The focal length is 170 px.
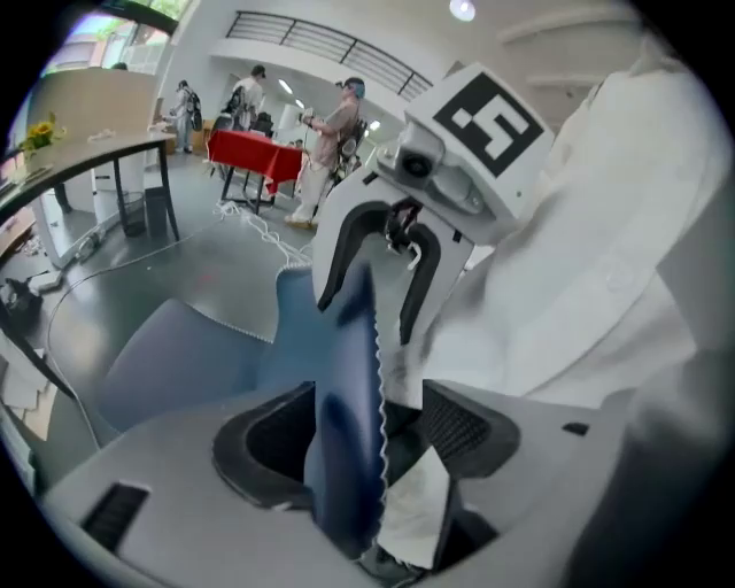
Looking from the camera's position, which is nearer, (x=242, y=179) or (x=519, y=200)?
(x=519, y=200)

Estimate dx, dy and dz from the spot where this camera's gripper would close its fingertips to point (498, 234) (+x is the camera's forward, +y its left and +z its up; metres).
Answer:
(0.013, -0.100, 0.104)

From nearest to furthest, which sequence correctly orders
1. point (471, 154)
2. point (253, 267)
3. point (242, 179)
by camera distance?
point (471, 154) < point (253, 267) < point (242, 179)

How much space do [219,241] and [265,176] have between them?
0.708 m

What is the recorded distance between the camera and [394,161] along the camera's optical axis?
0.363 ft

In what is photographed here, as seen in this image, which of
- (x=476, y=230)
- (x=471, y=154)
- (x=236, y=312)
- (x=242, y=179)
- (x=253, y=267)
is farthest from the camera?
(x=242, y=179)

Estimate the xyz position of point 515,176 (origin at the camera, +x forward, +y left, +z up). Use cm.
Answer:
(9.0, -10.6, 8.7)

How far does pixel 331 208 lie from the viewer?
0.125 metres

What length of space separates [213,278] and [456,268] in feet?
4.369

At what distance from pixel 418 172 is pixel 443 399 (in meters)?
0.142

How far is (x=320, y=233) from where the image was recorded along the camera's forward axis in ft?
0.431

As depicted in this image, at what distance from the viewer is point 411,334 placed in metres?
0.142

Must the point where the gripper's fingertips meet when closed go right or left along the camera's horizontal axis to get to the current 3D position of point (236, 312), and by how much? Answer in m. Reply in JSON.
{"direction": "left", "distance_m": 0.788}

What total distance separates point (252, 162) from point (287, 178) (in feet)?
1.379

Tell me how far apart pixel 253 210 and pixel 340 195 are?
2.133 meters

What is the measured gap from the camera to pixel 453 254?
0.416ft

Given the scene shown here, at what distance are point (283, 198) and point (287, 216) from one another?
2.189ft

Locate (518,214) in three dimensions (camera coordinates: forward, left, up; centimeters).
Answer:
(10.5, -11.6, 6.4)

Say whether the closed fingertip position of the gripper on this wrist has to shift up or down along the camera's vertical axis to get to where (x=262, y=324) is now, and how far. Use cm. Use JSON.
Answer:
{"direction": "down", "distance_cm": 11.9}

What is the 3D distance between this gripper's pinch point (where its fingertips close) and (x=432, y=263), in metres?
0.089

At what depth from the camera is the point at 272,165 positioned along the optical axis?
46.98 inches

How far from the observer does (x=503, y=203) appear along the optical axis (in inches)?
4.23

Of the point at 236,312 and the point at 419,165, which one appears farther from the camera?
the point at 236,312

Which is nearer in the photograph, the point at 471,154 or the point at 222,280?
the point at 471,154

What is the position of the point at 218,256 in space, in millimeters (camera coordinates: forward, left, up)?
(1011, 1116, 278)

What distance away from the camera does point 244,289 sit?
97.4 cm

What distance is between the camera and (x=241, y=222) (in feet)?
4.529
